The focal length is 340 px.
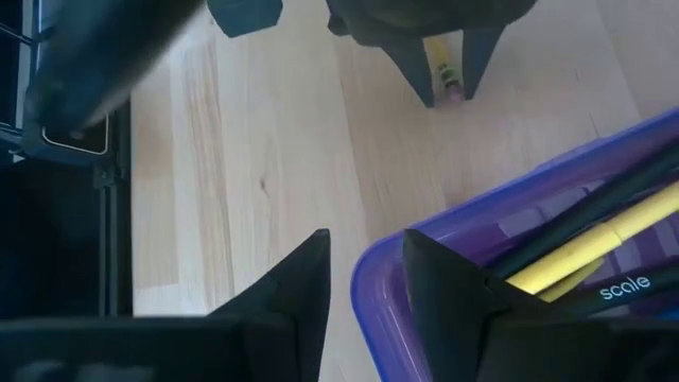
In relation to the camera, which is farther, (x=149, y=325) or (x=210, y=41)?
(x=210, y=41)

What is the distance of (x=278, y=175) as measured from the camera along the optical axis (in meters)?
0.224

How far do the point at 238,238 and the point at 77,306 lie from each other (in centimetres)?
15.3

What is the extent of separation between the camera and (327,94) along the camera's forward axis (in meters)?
0.222

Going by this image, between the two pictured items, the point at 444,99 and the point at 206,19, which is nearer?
the point at 444,99

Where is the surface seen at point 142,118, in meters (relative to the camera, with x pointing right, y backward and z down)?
(-0.161, -0.279, -0.059)

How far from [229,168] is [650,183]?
0.229m

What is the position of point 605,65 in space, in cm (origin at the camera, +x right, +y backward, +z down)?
(13.1, -17.0, -6.2)

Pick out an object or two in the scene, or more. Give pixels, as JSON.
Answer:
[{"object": "box", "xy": [509, 180]}]

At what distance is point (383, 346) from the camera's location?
0.159m

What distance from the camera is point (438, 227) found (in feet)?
0.580

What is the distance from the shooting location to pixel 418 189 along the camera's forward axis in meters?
0.192

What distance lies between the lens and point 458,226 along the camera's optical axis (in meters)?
0.178

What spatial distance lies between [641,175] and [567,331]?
15.0cm

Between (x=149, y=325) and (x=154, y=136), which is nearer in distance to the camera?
(x=149, y=325)

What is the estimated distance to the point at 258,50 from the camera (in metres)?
0.248

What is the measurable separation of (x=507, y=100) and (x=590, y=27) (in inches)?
2.08

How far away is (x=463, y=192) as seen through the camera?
0.602ft
